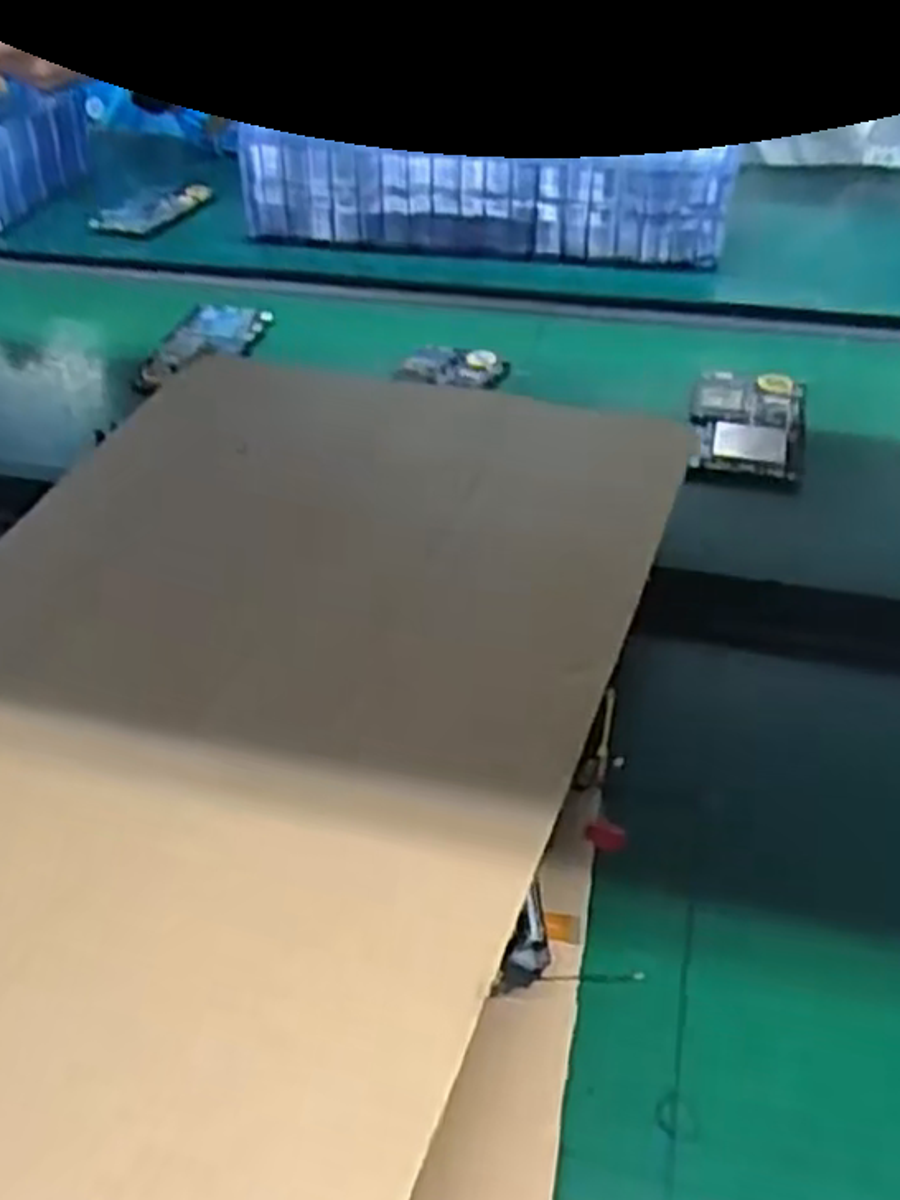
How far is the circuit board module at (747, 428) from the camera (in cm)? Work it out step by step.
Opposite edges: (689, 422), (805, 422)
Real span ≈ 7.0 cm
Apparent span = 805 − 689 = 116 px
Focal length ≈ 1050 px
Distance = focal length × real span / apparent span = 1050 × 7.0 / 116 = 63.4 cm
